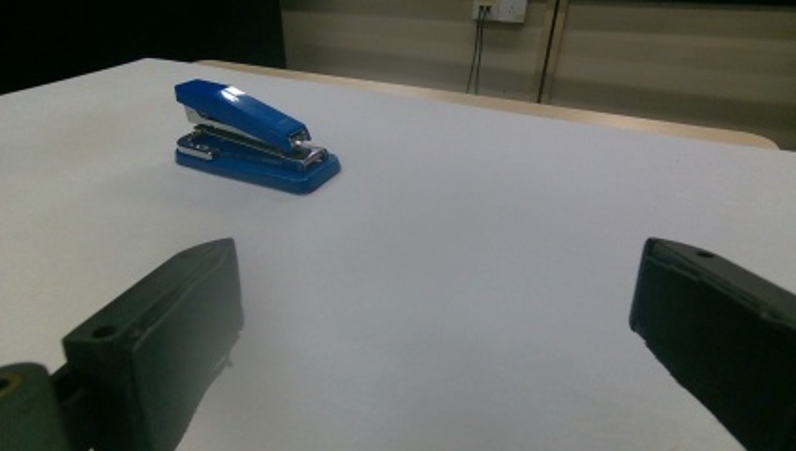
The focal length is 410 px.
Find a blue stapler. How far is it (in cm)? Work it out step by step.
Position in the image: (246, 145)
Endpoints: (244, 179), (263, 104)
Size in the image = √((263 − 244)² + (179 − 104)²) = 77 px
Real size ≈ 5.6 cm
Distance from the camera = focal length × real size ÷ size in the image = 410 × 5.6 ÷ 77 = 29.8 cm
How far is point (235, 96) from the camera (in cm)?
29.7
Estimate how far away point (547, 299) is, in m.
0.197
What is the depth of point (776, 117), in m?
1.177
